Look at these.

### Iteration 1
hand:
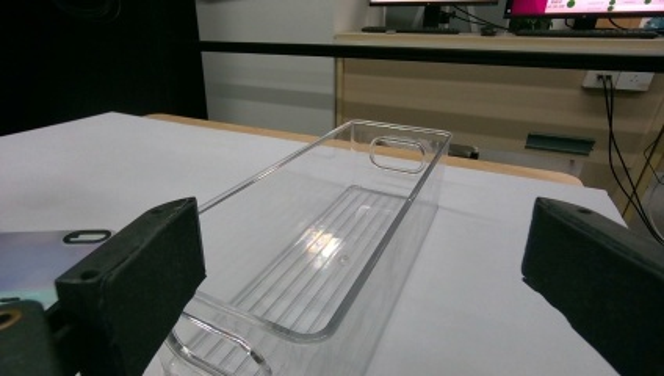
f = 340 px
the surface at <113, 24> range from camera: 1.33 m
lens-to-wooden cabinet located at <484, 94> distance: 1.29 m
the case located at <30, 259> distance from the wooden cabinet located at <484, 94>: 1.38 m

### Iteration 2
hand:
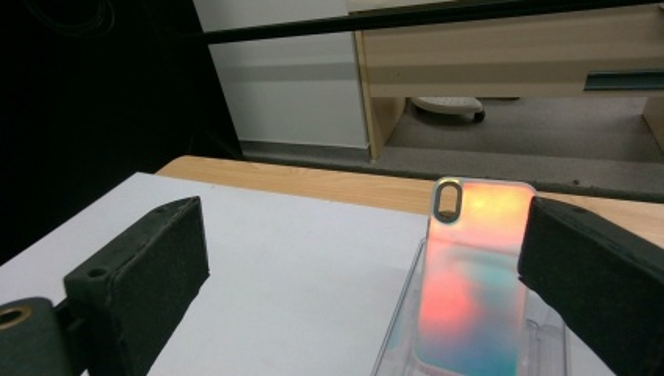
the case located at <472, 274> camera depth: 0.25 m
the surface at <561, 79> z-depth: 1.15 m

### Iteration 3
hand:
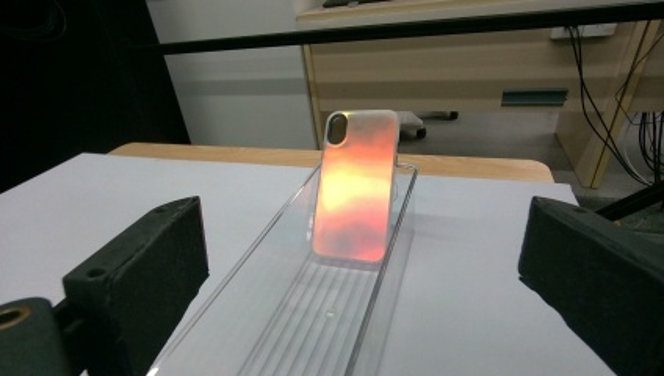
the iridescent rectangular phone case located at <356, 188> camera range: 0.32 m
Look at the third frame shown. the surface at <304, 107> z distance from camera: 1.58 m
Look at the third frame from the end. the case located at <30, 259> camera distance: 0.25 m
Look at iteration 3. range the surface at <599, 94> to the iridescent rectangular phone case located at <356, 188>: 1.30 m
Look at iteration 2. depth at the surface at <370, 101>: 1.50 m
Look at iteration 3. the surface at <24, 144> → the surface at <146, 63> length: 0.55 m
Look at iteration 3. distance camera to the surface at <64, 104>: 1.29 m
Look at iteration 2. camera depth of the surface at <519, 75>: 1.20 m
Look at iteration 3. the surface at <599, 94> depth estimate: 1.18 m
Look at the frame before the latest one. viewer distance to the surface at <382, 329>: 0.29 m
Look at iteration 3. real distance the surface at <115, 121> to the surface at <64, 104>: 0.19 m
